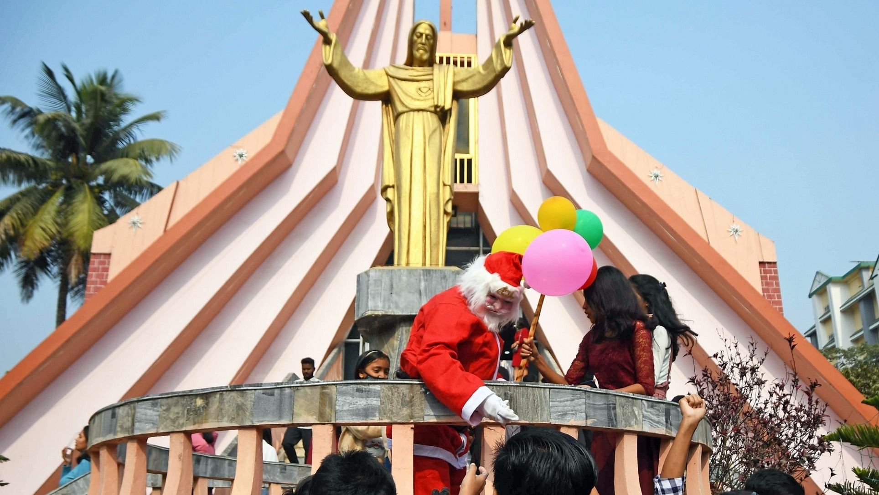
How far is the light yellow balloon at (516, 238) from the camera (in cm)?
475.8
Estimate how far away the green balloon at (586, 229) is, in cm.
502.0
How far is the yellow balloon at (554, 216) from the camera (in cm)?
482.8
